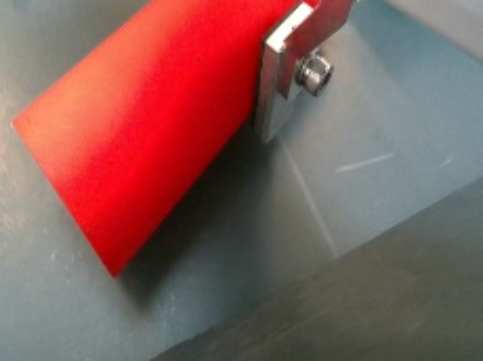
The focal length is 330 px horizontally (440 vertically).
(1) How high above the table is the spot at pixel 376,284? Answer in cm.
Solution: It's 2.3 centimetres up.
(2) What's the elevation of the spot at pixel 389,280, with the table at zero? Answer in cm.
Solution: Its height is 2.3 centimetres.
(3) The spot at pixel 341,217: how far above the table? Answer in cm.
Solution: It's 0.0 centimetres up.
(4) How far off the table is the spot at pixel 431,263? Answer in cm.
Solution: Its height is 2.5 centimetres.
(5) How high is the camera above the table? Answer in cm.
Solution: The camera is at 12.8 centimetres.
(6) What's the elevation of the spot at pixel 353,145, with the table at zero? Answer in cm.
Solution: It's 0.0 centimetres up.
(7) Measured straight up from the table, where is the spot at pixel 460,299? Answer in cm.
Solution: Its height is 3.6 centimetres.
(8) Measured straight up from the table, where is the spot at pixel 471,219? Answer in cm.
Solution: It's 2.0 centimetres up.
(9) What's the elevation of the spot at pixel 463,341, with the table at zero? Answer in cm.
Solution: Its height is 4.2 centimetres.
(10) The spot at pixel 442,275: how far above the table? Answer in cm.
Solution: Its height is 3.0 centimetres.
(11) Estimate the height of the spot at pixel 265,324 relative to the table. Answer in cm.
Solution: Its height is 1.6 centimetres.
